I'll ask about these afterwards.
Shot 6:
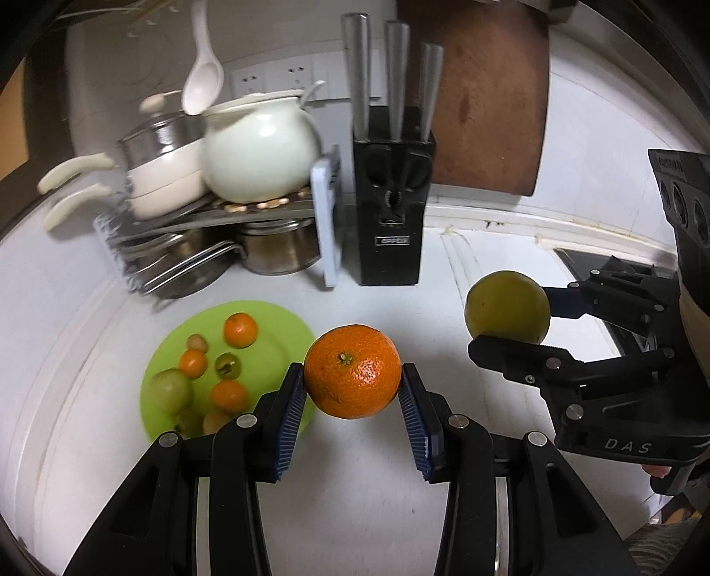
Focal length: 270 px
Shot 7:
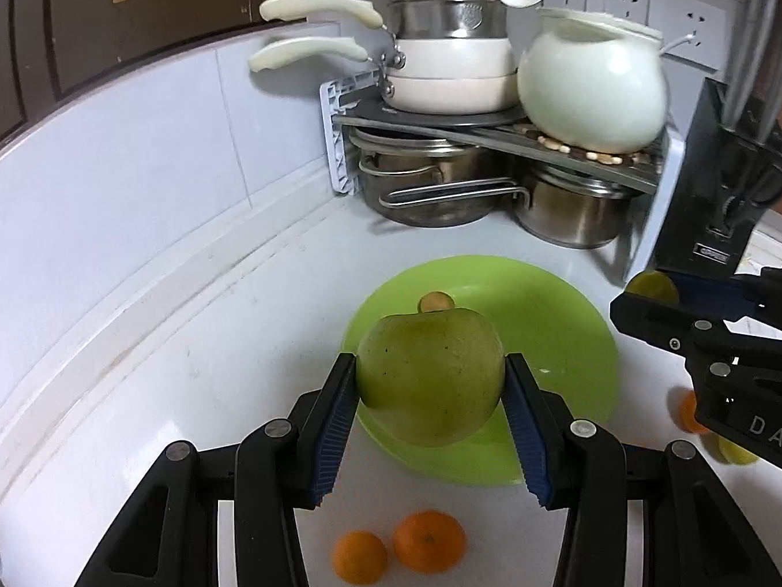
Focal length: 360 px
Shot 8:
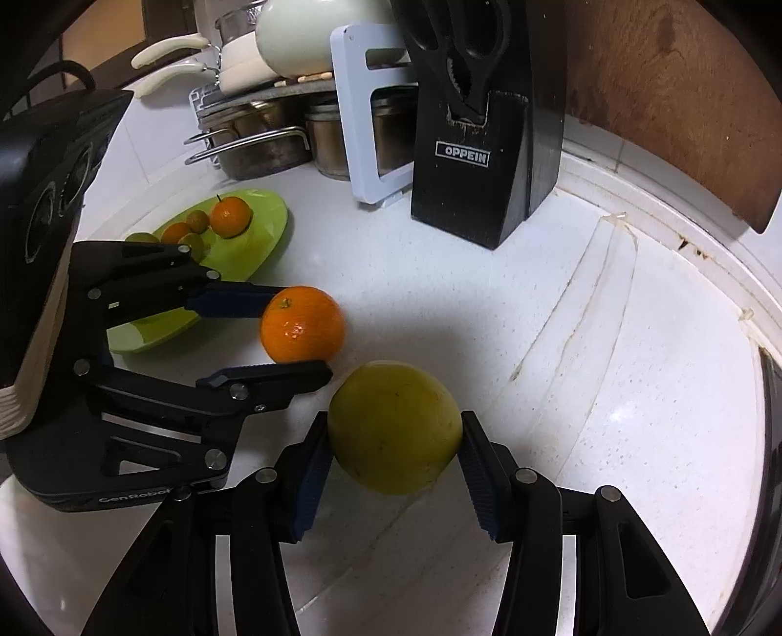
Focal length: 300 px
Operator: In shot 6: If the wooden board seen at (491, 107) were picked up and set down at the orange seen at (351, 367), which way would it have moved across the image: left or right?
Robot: left
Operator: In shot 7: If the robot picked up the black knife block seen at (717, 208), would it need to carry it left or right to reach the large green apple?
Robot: left
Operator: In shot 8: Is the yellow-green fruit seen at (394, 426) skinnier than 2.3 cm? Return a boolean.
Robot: False
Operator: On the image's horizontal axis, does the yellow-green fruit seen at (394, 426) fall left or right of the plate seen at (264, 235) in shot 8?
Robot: right
